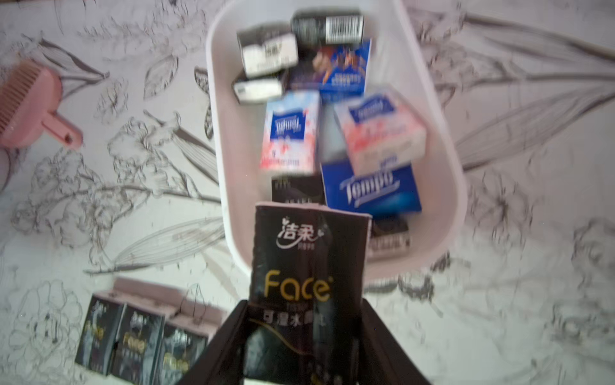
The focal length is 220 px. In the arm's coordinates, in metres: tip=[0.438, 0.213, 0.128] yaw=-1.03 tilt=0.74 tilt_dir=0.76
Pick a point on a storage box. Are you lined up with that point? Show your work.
Storage box: at (442, 140)
Going straight down, the gripper lands at: (303, 311)
Error right in the image ≈ 0.086 m
Error up in the image ≈ 0.093 m
Image right, in the arm's axes = (cos(yaw), sin(yaw)) = (cos(-1.03), sin(-1.03)) = (0.515, -0.857)
Image up, in the arm's axes = (-sin(yaw), cos(yaw)) = (0.857, 0.515)
Move = error right * image right + error up * image up = 0.086 * (0.515, -0.857) + 0.093 * (0.857, 0.515) = (0.124, -0.026) m
Goal = tip + move = (0.438, 0.213) + (0.124, -0.026) = (0.562, 0.187) m
Length of the move = sqrt(0.124^2 + (-0.026)^2) = 0.127 m
Lined up (within 0.02 m)? 0.127 >= 0.02, so no
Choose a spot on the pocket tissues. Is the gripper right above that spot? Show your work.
Pocket tissues: at (371, 190)
Going straight down, the gripper lands at: (303, 311)
Error right in the image ≈ 0.041 m
Error up in the image ≈ 0.069 m
Image right, in the arm's axes = (cos(yaw), sin(yaw)) = (cos(-1.03), sin(-1.03)) = (0.515, -0.857)
Image up, in the arm's axes = (-sin(yaw), cos(yaw)) = (0.857, 0.515)
Move = error right * image right + error up * image up = 0.041 * (0.515, -0.857) + 0.069 * (0.857, 0.515) = (0.080, 0.000) m
Goal = tip + move = (0.438, 0.213) + (0.080, 0.000) = (0.518, 0.213) m
Length of the move = sqrt(0.080^2 + 0.000^2) = 0.080 m
Lined up (within 0.02 m)? 0.080 >= 0.02, so no
